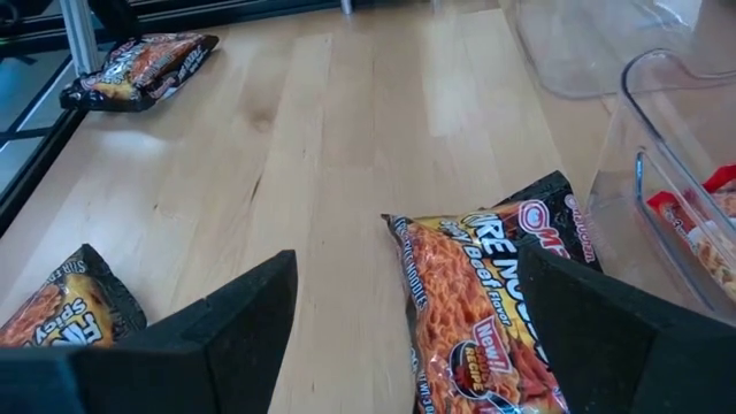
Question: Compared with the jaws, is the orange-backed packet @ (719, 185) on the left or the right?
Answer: right

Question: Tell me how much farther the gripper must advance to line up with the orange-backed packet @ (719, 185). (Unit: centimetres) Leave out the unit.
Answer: 10.3

